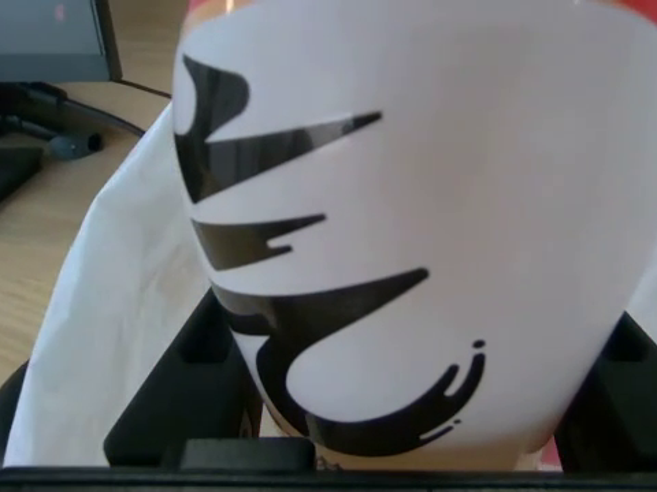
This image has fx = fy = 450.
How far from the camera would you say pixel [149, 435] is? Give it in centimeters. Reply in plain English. The depth of pixel [149, 435] is 7.0 centimeters.
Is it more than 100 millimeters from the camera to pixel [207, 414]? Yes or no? No.
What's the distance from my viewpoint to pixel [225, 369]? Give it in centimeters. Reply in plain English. In this image, the depth of pixel [225, 369] is roughly 8.2 centimeters.
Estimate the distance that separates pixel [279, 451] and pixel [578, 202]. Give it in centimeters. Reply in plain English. distance from pixel [279, 451] to pixel [578, 202] is roughly 5.2 centimeters
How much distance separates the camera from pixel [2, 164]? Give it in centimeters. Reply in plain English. From where the picture was taken, pixel [2, 164] is about 42.4 centimeters away.
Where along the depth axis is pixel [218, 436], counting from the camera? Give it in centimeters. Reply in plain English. Measured from the camera, pixel [218, 436] is 7.0 centimeters away.
